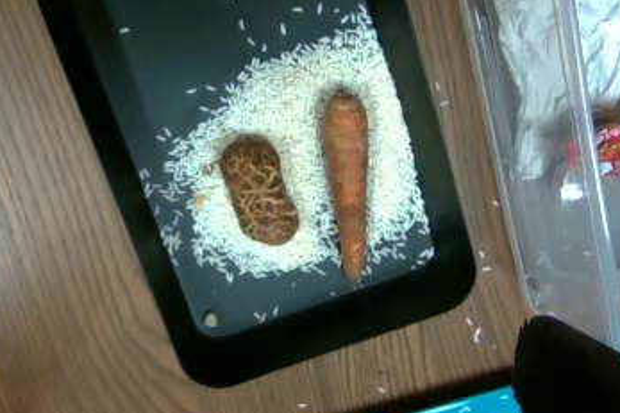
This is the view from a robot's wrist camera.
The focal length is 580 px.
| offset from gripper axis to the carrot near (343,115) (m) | right by 0.06 / down by 0.07 |
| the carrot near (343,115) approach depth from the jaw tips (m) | 0.24 |
